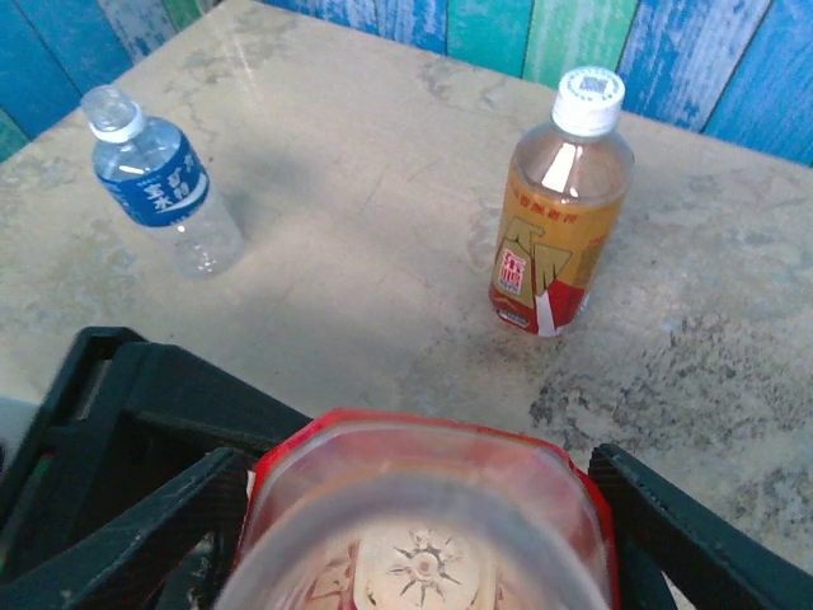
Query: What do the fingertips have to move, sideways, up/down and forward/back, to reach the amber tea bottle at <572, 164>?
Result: 78 millimeters to the right, then 19 millimeters up, then 181 millimeters forward.
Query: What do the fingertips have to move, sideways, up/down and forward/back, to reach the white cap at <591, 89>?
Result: 81 millimeters to the right, then 54 millimeters up, then 177 millimeters forward.
